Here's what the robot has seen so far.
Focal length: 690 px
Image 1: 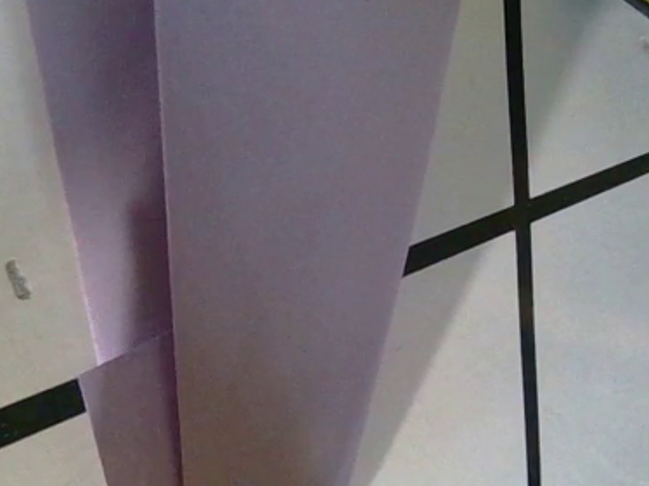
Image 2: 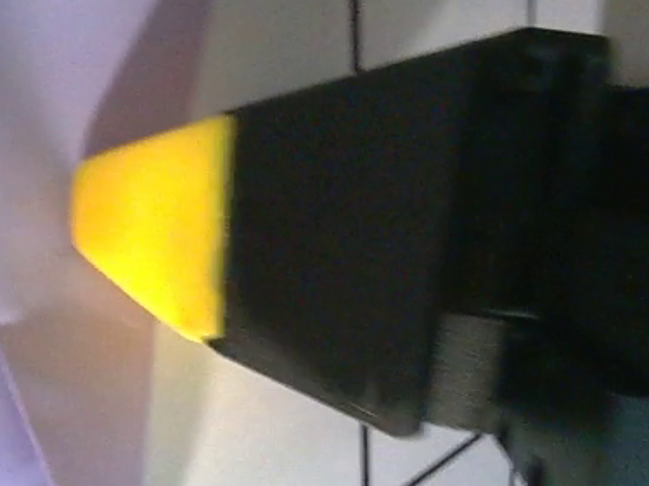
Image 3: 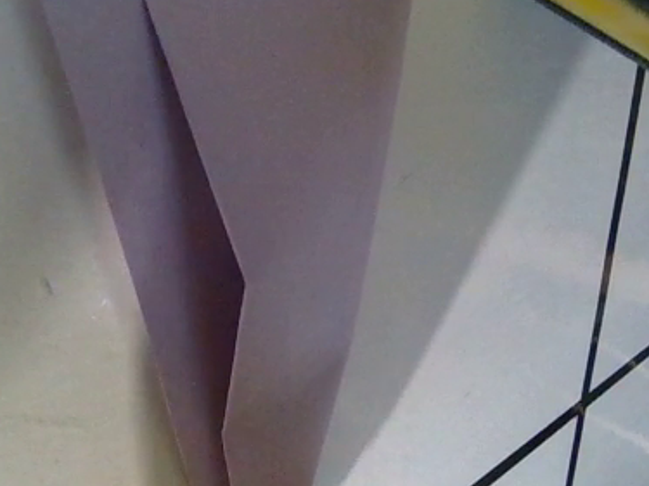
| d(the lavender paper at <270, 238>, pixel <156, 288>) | 0.6 inches. |
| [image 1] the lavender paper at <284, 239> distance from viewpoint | 3.1 inches. |
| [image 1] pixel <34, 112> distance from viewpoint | 2.5 inches. |
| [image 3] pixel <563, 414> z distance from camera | 5.8 inches. |
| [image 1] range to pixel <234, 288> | 2.9 inches. |
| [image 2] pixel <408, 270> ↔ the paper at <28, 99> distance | 2.8 inches. |
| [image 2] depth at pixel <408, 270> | 3.8 inches. |
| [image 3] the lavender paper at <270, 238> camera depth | 2.9 inches. |
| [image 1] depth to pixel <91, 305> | 2.7 inches. |
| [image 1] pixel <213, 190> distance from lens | 2.8 inches. |
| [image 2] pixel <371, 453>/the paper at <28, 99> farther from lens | Pixel <371, 453>. |
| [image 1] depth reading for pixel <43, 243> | 2.6 inches. |
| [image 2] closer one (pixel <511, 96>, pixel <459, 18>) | Pixel <511, 96>. |
